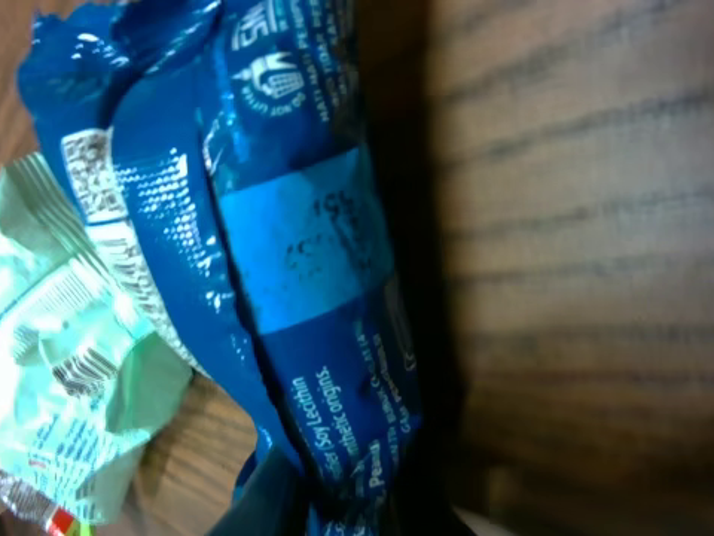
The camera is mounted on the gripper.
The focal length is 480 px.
Let me know how far beyond point (x=467, y=215) point (x=146, y=328) sits along the viewing direction.
1. 3.7 inches
2. 1.8 inches
3. 0.9 inches
=> 2
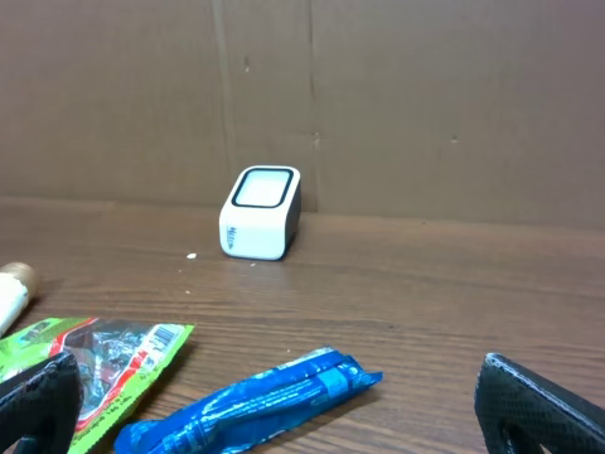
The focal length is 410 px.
Let me know how far beyond point (x=120, y=357) point (x=402, y=299) sits along the viewing direction.
1. 8.2 inches
2. 4.1 inches
=> 2
